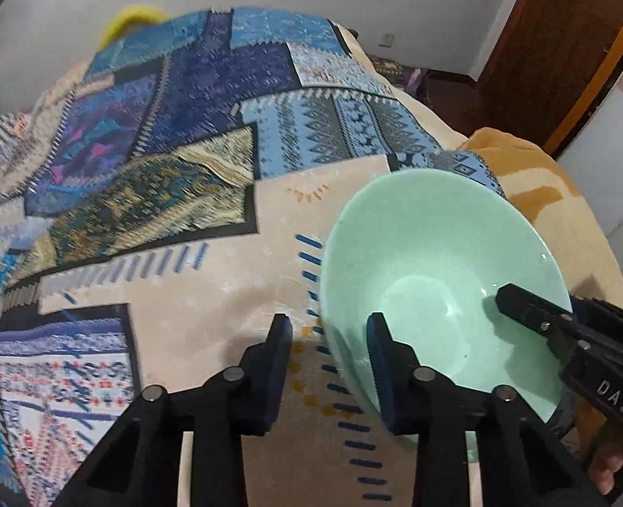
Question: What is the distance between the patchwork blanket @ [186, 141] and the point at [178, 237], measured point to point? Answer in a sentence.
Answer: The direct distance between the patchwork blanket @ [186, 141] and the point at [178, 237] works out to 18.1cm.

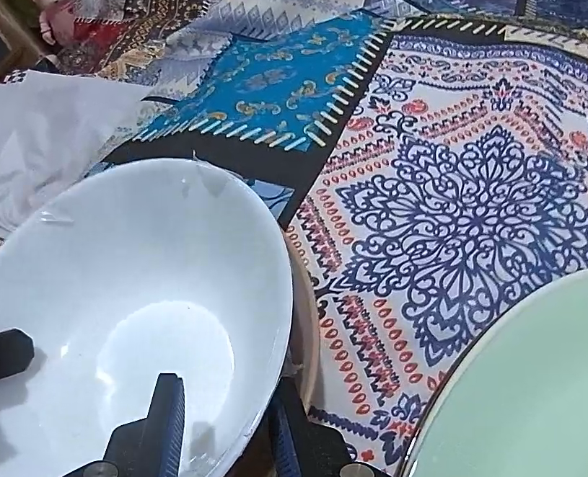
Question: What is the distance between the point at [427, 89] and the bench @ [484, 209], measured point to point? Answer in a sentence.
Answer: The direct distance between the point at [427, 89] and the bench @ [484, 209] works out to 10.9cm.

